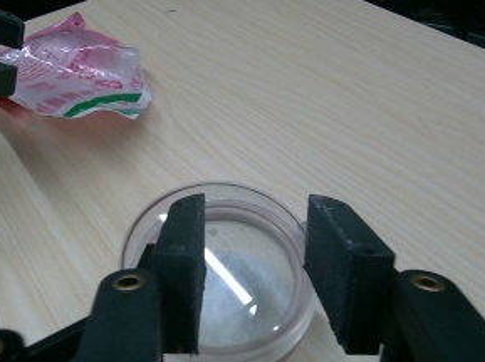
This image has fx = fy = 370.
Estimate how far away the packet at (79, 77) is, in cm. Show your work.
Actual size ≈ 11.2 cm
Edges: (23, 104), (137, 50)
Size in pixels = sqrt((137 - 23)^2 + (104 - 50)^2) = 126 px
Distance = focal length * actual size / size in pixels = 370 * 11.2 / 126 = 32.9 cm
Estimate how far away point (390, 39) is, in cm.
43.8
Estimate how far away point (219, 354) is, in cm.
13.1
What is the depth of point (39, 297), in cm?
24.2
